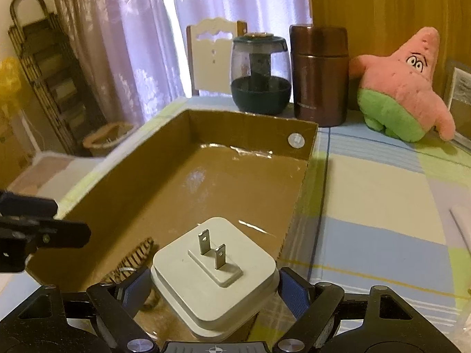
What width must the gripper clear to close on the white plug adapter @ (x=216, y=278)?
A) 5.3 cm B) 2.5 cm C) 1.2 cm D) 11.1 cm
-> A
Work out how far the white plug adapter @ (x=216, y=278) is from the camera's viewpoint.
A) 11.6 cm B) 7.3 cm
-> A
